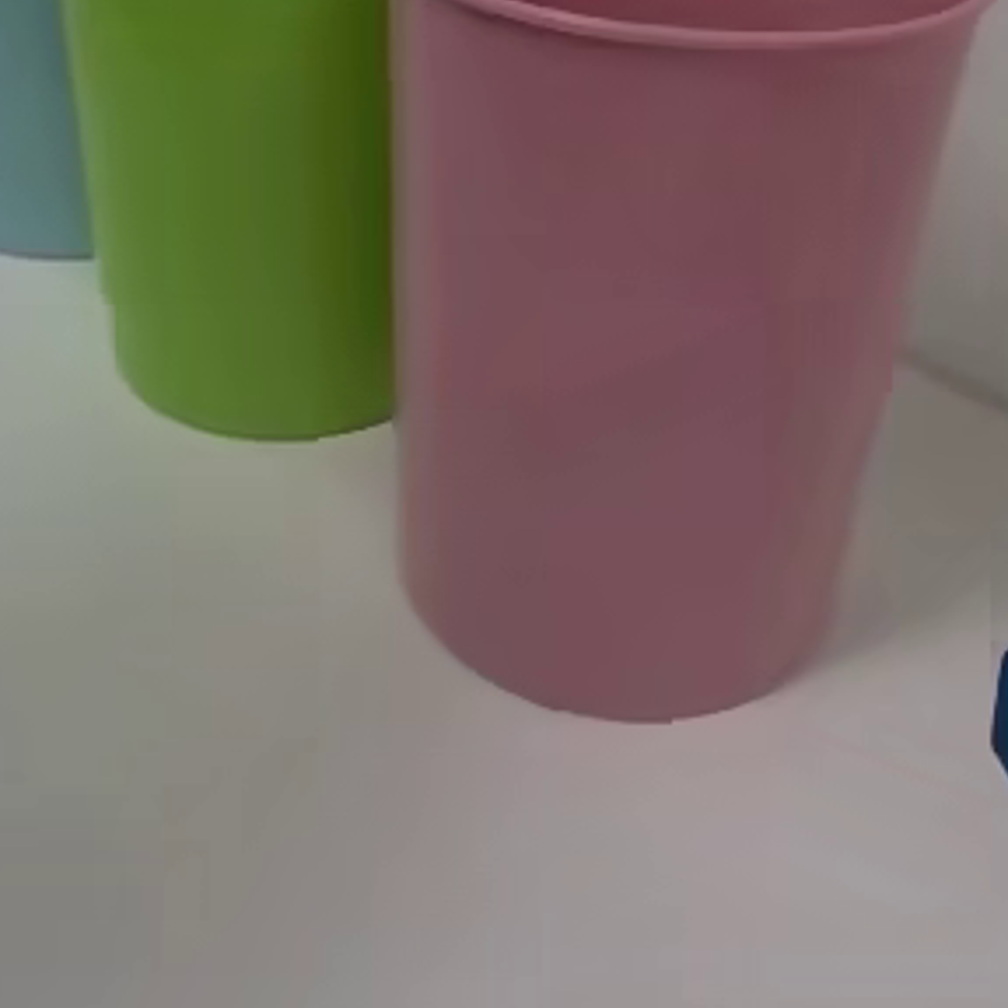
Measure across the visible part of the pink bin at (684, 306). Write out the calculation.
Real span ≈ 13.9 cm
Edge pixels: (397, 290), (904, 290)
Span in the image = 904 - 397 = 507 px
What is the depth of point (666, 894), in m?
0.373
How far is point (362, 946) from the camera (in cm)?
35.6
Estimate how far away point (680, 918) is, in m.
0.366
